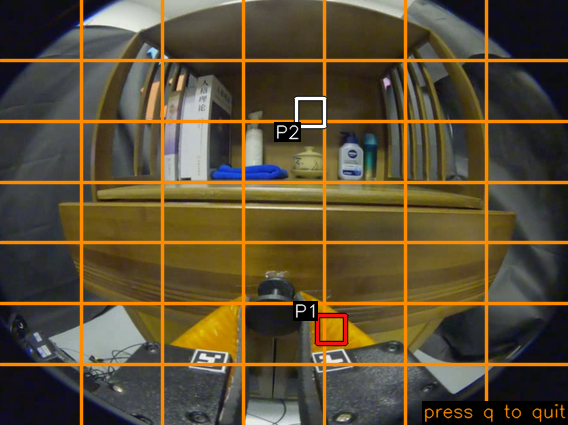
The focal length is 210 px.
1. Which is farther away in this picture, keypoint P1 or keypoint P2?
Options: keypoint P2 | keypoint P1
keypoint P2
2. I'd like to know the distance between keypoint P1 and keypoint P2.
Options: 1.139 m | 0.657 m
0.657 m
